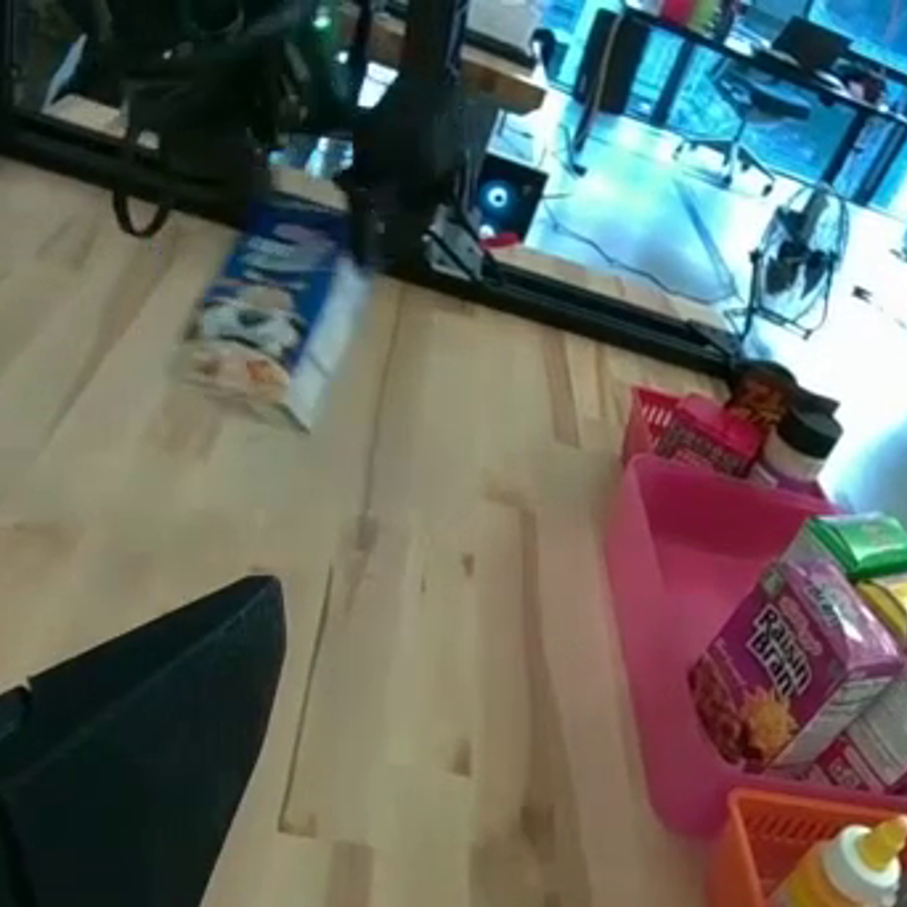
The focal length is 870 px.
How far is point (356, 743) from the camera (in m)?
0.42
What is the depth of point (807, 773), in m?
0.48
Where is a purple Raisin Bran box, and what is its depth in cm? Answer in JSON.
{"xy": [799, 661], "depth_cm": 43.4}
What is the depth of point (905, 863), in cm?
43.5
